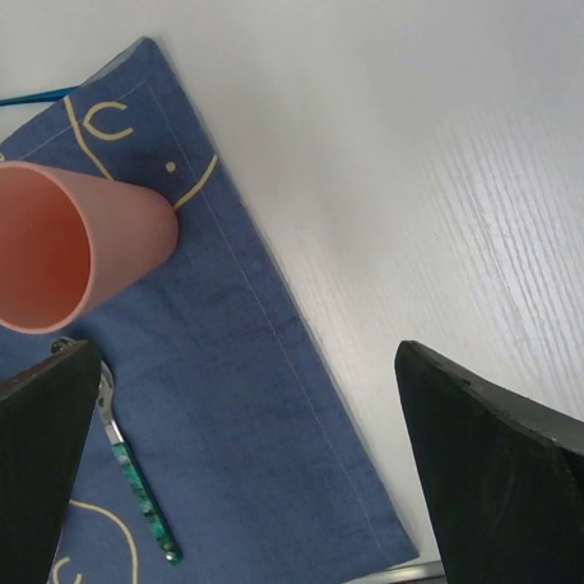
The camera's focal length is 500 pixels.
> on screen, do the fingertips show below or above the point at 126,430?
In the image, the fingertips are above the point at 126,430.
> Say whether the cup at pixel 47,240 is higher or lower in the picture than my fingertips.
In the picture, the cup at pixel 47,240 appears higher than the fingertips.
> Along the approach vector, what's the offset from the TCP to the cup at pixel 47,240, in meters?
Looks like 0.144 m.
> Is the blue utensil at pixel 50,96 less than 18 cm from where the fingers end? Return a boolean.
False
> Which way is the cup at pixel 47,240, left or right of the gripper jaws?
Left.
